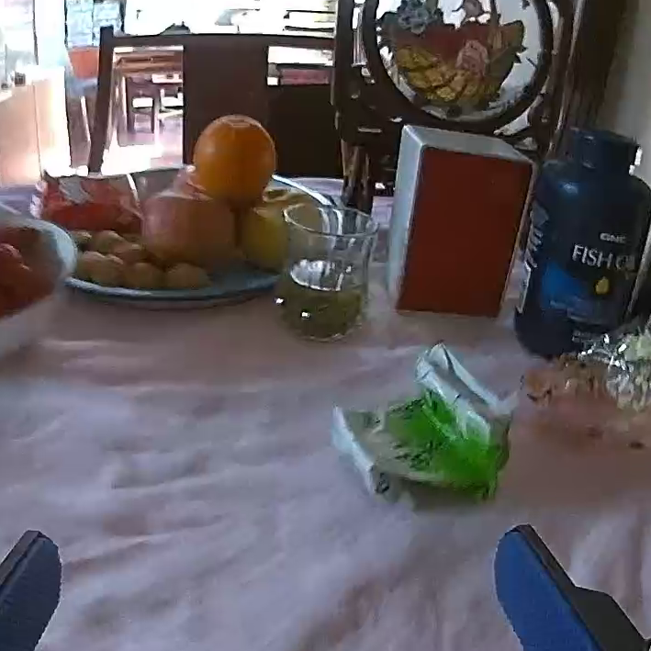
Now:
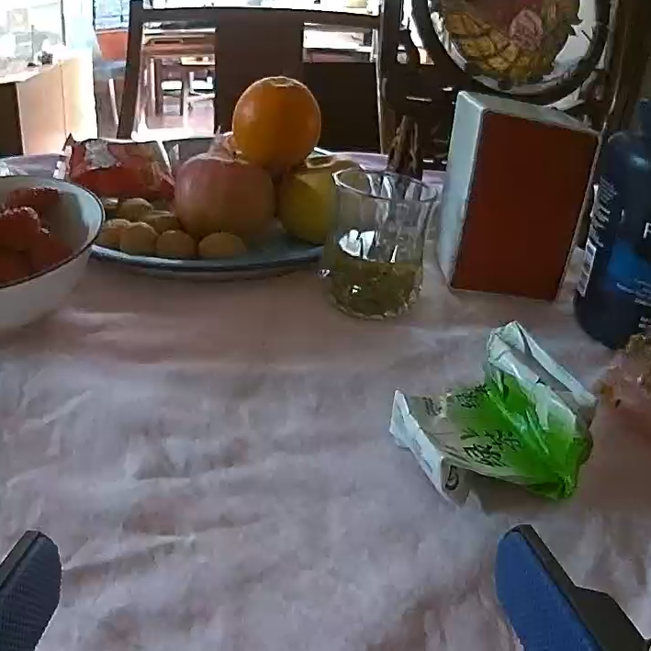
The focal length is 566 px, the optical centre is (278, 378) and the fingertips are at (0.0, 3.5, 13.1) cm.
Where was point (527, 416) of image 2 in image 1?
[453, 427]
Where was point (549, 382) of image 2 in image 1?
[469, 397]
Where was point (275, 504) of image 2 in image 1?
[233, 507]
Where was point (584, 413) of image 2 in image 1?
[501, 423]
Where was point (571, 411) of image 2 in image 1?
[487, 422]
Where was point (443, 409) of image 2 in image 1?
[380, 421]
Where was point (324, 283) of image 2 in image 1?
[278, 309]
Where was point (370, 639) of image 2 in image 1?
[314, 619]
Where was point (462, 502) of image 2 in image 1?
[394, 503]
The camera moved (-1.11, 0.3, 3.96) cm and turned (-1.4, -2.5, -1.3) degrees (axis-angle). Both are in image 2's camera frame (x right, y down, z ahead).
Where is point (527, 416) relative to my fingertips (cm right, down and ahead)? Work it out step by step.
Same point in image 1: (453, 427)
Lens distortion: too large to triangulate
Depth by eye: about 23.9 cm
Right of the camera: about 11.3 cm
Down from the camera: about 1.7 cm
From the fingertips = (right, down, depth) - fingertips = (11.3, 1.7, 23.9) - (0.0, 3.5, 13.1) = (11.3, -1.8, 10.8) cm
Between the fingers? no
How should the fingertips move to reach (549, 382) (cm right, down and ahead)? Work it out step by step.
Same point in image 1: (469, 397)
Lens distortion: too large to triangulate
Depth by eye: about 22.3 cm
Right of the camera: about 11.6 cm
Down from the camera: about 0.2 cm
From the fingertips = (right, down, depth) - fingertips = (11.6, 0.2, 22.3) - (0.0, 3.5, 13.1) = (11.6, -3.3, 9.2) cm
Between the fingers? no
